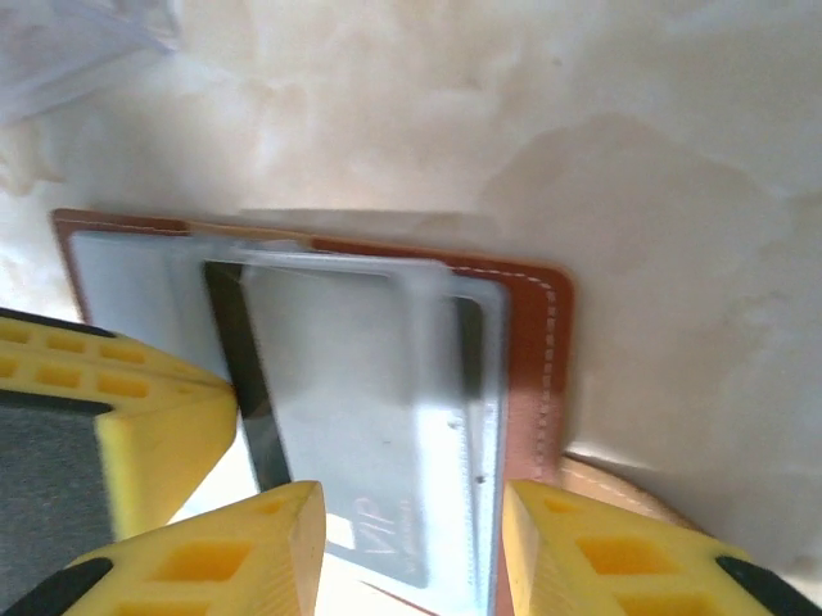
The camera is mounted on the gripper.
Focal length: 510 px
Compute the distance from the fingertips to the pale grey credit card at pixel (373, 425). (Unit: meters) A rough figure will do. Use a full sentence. Distance from the claw tips to the pale grey credit card at pixel (373, 425) is estimated at 0.03 metres.
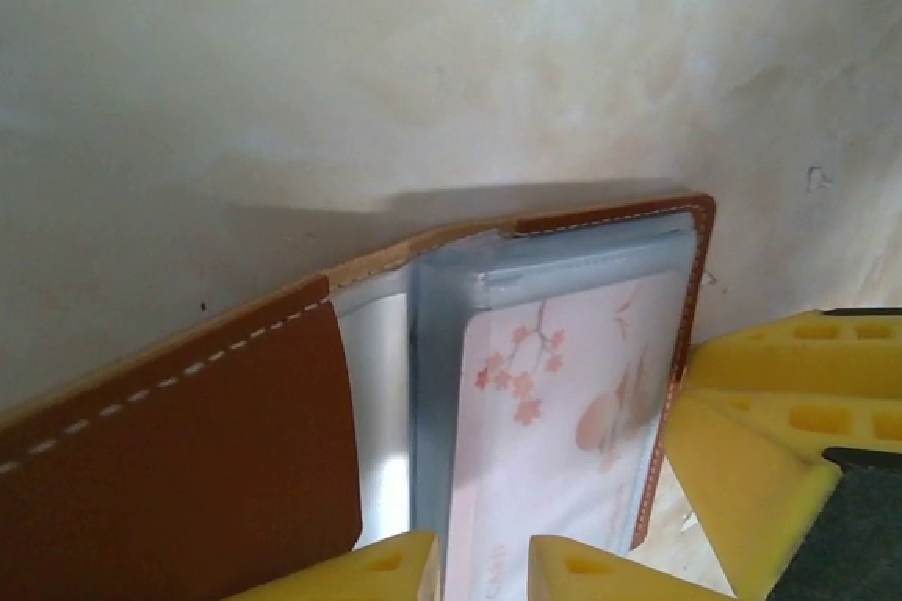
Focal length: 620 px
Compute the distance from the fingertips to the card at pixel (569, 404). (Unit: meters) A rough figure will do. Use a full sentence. Distance from the claw tips to the card at pixel (569, 404) is estimated at 0.04 metres.
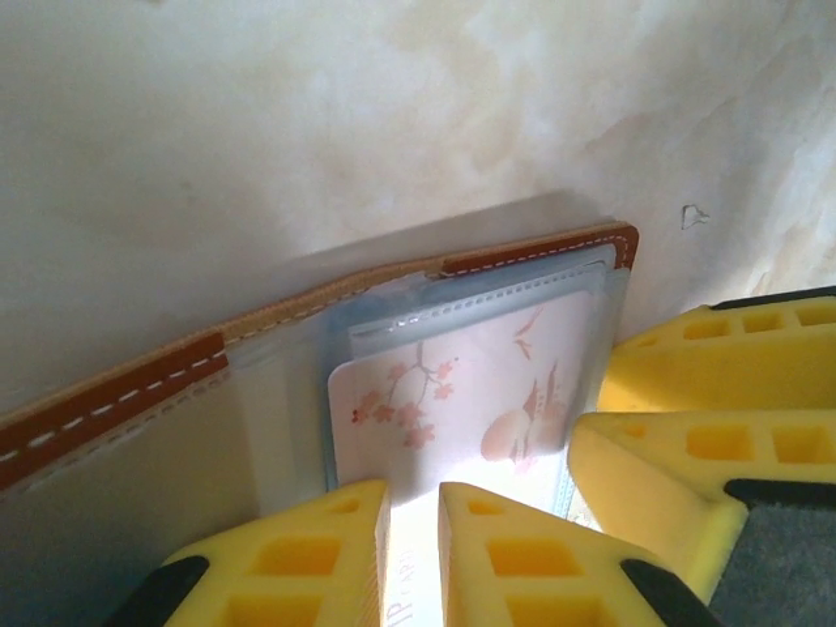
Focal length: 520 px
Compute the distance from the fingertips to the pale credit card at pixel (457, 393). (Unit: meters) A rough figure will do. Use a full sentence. Distance from the claw tips to the pale credit card at pixel (457, 393) is estimated at 0.02 metres.
